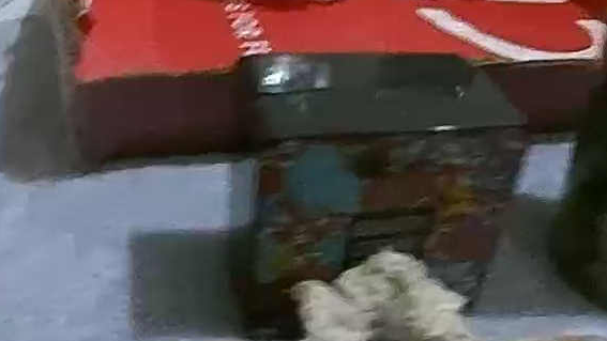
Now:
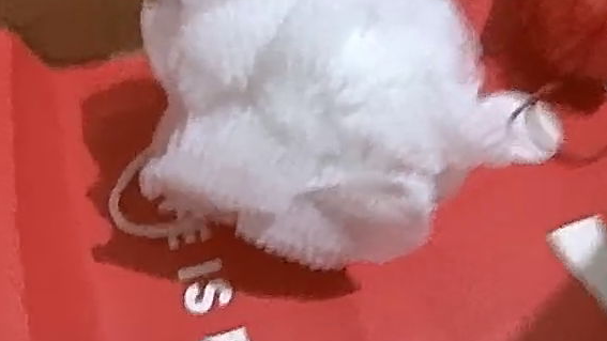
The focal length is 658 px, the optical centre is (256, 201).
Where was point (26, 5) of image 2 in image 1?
out of view
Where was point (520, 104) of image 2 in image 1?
out of view
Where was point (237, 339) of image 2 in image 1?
[247, 14]
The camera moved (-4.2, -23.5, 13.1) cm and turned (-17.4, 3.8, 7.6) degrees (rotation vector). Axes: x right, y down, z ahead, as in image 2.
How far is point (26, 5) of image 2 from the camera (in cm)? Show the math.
In image 1: out of view, so can't triangulate
Estimated depth ~ 20.5 cm
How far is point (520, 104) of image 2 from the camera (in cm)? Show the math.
In image 1: out of view, so can't triangulate
Estimated depth ~ 22.0 cm
